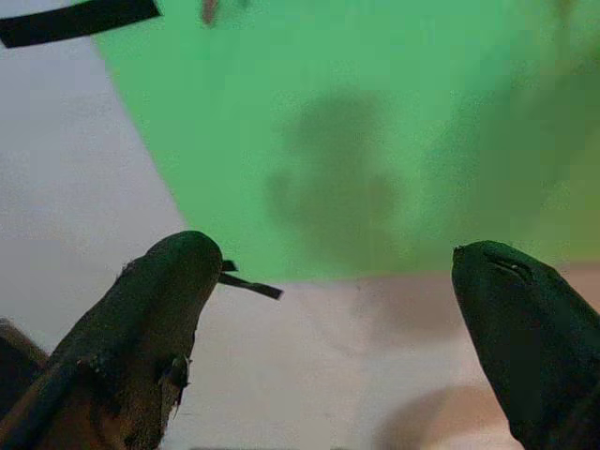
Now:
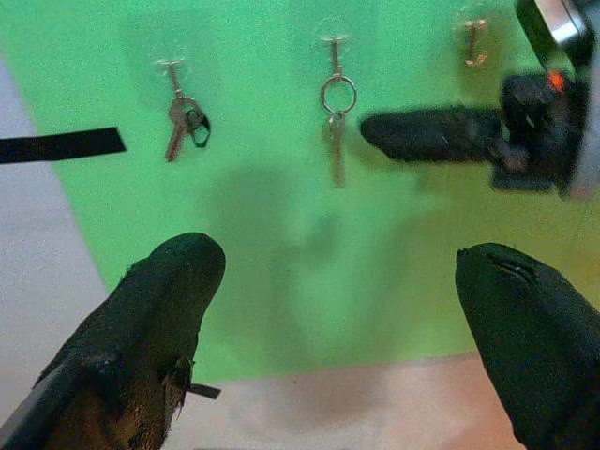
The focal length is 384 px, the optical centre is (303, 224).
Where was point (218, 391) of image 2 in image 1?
[280, 292]
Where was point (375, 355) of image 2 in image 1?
[449, 263]
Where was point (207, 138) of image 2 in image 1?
out of view
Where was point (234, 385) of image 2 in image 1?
[298, 288]
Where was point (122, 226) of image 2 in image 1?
[170, 110]
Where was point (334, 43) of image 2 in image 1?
out of view
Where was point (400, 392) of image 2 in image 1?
hidden
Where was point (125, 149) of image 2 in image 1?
[158, 13]
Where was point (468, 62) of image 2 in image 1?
out of view
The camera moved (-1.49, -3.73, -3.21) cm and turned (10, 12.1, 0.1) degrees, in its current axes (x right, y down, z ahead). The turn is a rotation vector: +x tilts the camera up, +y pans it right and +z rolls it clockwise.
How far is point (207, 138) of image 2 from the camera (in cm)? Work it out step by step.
In image 1: out of view, so can't triangulate
Depth ≈ 26.2 cm
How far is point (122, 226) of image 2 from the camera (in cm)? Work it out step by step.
In image 1: (170, 110)
Lens distortion: small
Corrected for the turn = (170, 110) rotated by (-10, -12.1, -0.1) degrees = (77, 173)
Shift in y = 173 - 226 = -53 px
Pixels from centre = 173 - 224 = -51 px
Depth = (focal length * move down - pixels from centre * move ahead) / shift = (384 * (-3.73) - (-51) * (-3.21)) / (-53) = (-1432.32 - 163.71) / (-53) = -1596.03 / (-53) = 30.1 cm
